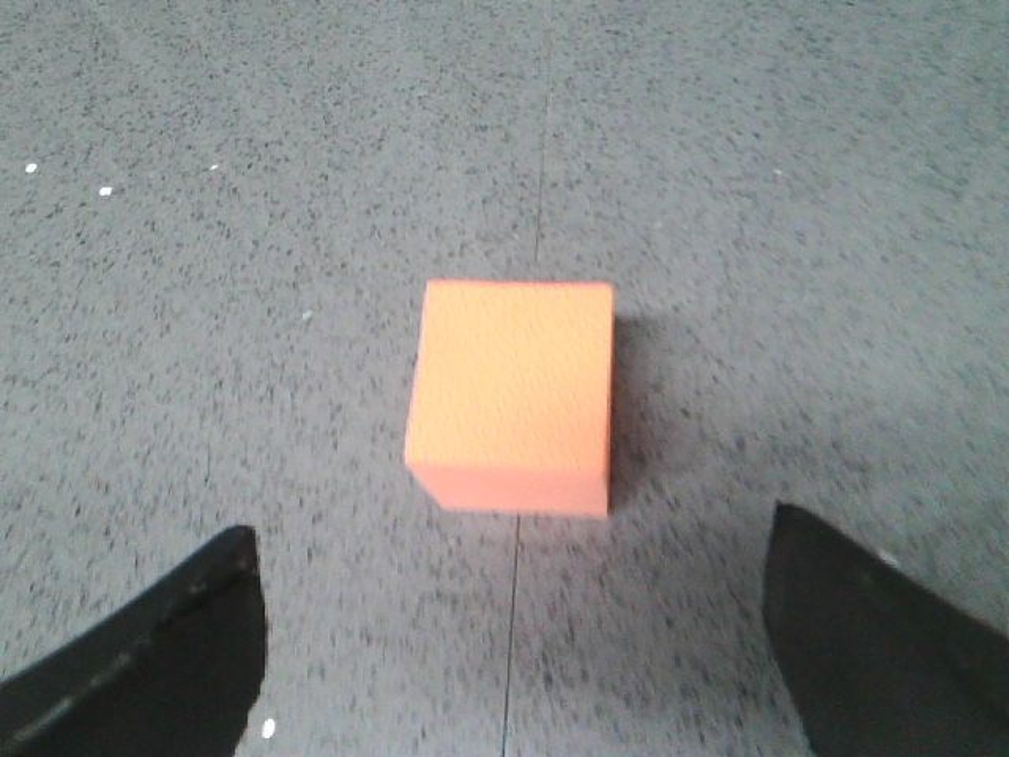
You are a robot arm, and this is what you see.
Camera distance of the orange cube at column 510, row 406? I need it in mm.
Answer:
232 mm or so.
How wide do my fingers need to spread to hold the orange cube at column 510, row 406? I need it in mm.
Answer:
Looks like 60 mm.
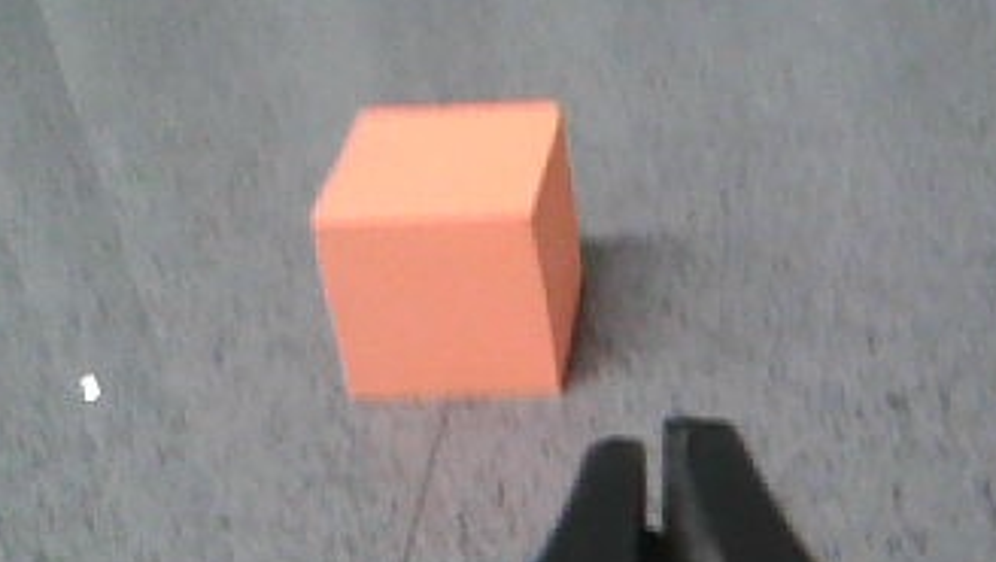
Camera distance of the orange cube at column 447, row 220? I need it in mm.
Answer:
393 mm or so.
